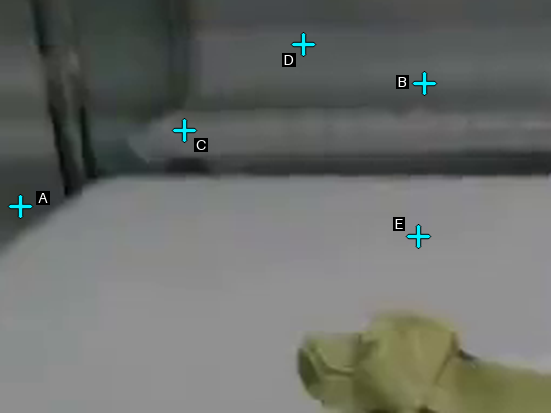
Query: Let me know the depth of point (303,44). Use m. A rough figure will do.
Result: 1.4 m
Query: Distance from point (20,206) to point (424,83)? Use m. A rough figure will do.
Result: 0.9 m
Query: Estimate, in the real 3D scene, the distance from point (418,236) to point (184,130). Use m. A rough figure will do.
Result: 0.7 m
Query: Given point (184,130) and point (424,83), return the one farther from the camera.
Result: Point (424,83)
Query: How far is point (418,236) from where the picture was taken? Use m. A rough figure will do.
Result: 0.5 m
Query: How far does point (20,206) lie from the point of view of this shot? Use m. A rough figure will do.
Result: 1.6 m
